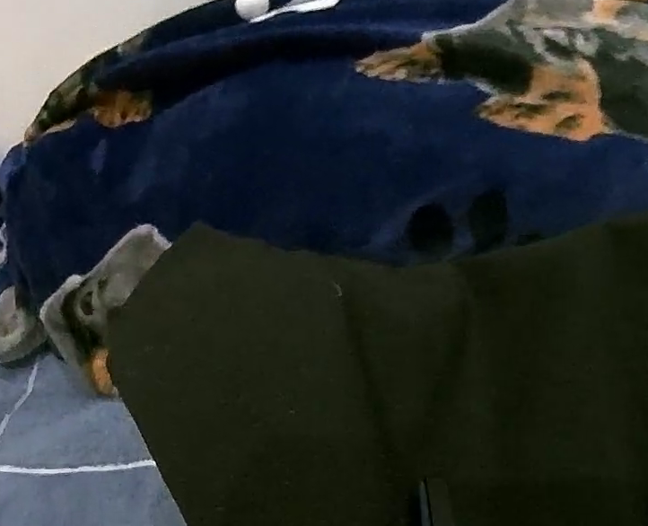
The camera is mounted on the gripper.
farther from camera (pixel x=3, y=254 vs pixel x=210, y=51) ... Pixel x=3, y=254.
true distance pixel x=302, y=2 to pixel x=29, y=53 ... 0.205 meters.
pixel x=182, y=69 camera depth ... 0.314 meters.
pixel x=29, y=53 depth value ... 0.349 meters.
